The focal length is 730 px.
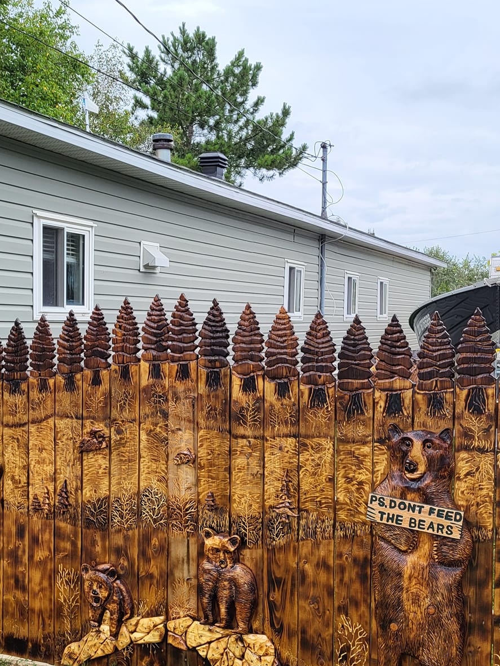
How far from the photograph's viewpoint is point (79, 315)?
8092 millimetres

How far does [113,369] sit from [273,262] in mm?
10425

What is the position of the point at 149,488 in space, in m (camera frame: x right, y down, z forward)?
(-0.42, 0.65, 3.02)

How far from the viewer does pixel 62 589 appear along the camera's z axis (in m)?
3.17

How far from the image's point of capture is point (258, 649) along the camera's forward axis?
2.76m

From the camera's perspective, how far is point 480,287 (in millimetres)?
7636

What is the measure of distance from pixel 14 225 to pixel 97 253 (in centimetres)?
145

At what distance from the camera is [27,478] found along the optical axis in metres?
3.29

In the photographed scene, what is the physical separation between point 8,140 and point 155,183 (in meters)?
2.67

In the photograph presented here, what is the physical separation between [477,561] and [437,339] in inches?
30.5

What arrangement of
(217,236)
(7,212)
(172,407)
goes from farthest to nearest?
(217,236) > (7,212) > (172,407)

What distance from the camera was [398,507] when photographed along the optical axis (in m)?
2.57

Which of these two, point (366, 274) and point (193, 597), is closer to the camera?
point (193, 597)

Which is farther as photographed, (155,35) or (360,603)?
(155,35)

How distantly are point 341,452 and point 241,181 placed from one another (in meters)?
29.6

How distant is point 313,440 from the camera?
2.74 m

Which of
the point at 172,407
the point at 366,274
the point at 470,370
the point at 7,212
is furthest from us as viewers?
the point at 366,274

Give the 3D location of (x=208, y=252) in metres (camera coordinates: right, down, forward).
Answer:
(-0.62, -1.20, 11.08)

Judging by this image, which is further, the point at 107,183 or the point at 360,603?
the point at 107,183

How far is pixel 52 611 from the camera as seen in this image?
10.5 ft

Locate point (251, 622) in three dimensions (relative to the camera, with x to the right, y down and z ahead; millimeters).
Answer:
(4, 1119, 2778)

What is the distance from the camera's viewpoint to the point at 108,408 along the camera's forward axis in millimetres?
3129

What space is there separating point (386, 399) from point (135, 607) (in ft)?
4.56
